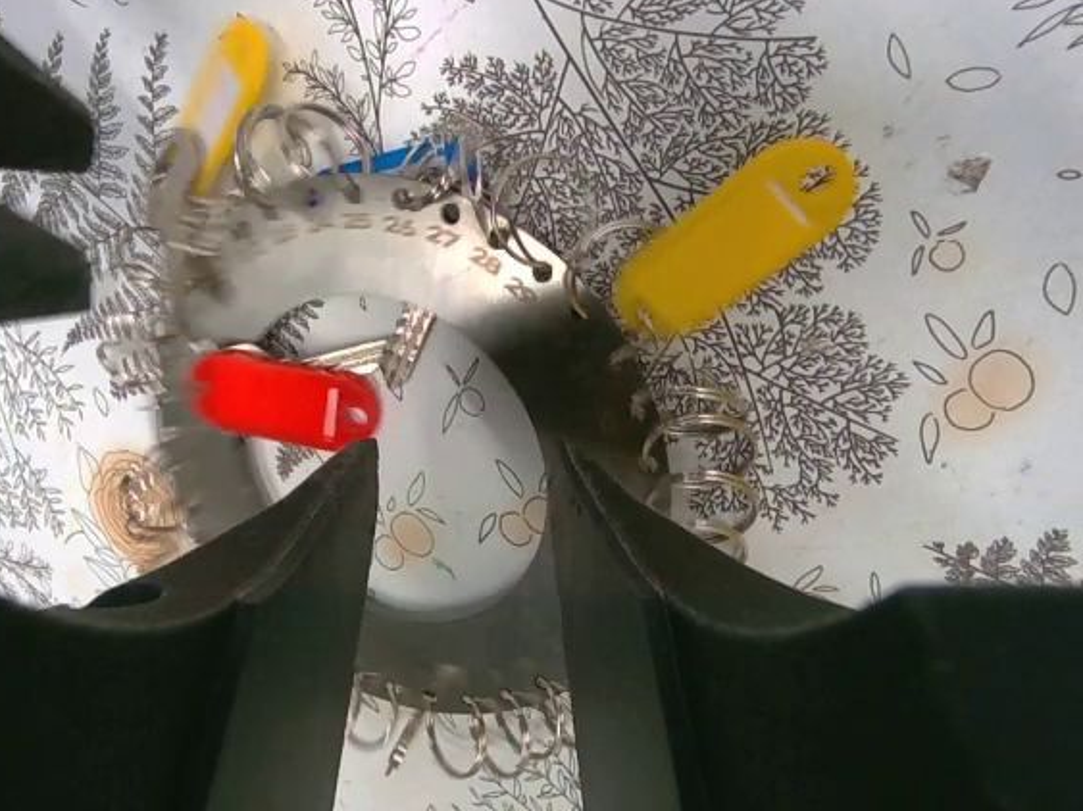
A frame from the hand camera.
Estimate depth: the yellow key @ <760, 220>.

Around 13.2 cm.

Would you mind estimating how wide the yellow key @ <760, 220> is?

Around 1.8 cm.

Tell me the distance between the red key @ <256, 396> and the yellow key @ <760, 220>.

Around 12.7 cm.

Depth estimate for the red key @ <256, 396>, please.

Around 19.4 cm.

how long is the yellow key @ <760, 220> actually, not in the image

Around 4.9 cm.

